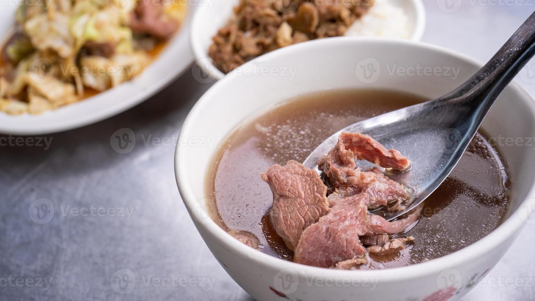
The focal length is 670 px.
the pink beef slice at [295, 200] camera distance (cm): 26
